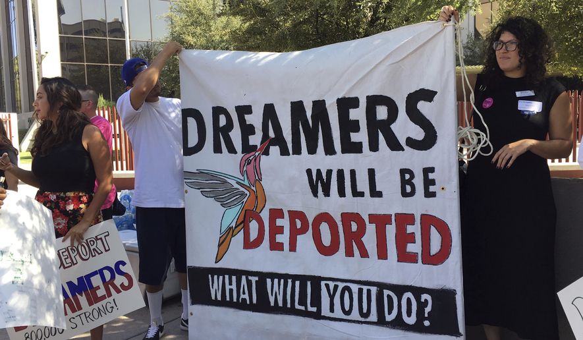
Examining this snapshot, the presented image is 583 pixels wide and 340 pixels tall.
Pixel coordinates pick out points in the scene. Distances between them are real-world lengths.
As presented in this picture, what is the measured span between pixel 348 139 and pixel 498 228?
916mm

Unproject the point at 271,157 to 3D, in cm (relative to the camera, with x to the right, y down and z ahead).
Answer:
(-12, -7, 313)

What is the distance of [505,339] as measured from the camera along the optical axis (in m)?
3.09

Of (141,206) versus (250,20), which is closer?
(141,206)

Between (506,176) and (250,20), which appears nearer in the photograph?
(506,176)

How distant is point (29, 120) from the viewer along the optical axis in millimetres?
27578

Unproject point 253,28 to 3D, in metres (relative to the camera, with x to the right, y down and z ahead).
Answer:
(-0.72, -2.72, 10.09)

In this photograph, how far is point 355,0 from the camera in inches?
348

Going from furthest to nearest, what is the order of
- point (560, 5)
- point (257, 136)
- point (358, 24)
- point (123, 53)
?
point (123, 53) → point (358, 24) → point (560, 5) → point (257, 136)

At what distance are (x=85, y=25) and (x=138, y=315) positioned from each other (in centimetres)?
2607

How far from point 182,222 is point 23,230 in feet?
3.56

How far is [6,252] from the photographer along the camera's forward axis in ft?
8.96

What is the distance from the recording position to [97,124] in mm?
4609

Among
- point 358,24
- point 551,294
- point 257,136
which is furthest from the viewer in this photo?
point 358,24

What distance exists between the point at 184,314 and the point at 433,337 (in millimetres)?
2026

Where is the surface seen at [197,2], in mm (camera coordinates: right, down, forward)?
(-3972, -7091, 22281)

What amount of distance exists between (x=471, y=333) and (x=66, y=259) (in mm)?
2554

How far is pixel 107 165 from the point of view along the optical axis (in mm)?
3350

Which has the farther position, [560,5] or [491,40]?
[560,5]

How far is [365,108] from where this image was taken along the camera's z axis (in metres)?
2.85

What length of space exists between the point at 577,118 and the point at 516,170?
9212mm

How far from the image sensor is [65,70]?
26891 mm

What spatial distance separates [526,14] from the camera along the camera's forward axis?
24.3 feet
